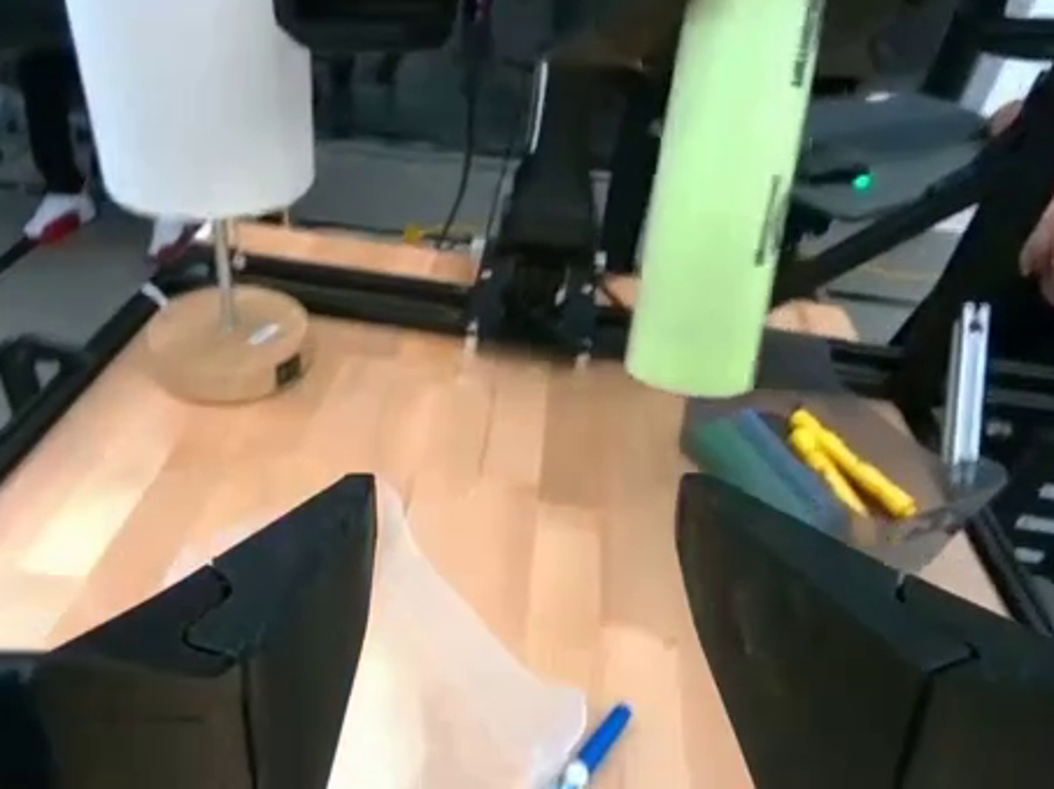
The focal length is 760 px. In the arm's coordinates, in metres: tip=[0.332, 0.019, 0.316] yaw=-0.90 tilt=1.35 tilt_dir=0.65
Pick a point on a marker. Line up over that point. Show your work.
Marker: at (592, 750)
Going straight down, the gripper lands: below the picture
Error right in the picture: about 0.101 m
Error up in the picture: about 0.153 m
Picture right, in the arm's axes = (cos(yaw), sin(yaw)) = (cos(-0.90), sin(-0.90)) = (0.622, -0.783)
Picture up, in the arm's axes = (-sin(yaw), cos(yaw)) = (0.783, 0.622)
Move = error right * picture right + error up * picture up = 0.101 * (0.622, -0.783) + 0.153 * (0.783, 0.622) = (0.183, 0.016) m
New position = tip + move = (0.332, 0.019) + (0.183, 0.016) = (0.515, 0.035) m
Distance to move = sqrt(0.183^2 + 0.016^2) = 0.184 m
Already lined up (within 0.02 m)? 0.184 >= 0.02, so no
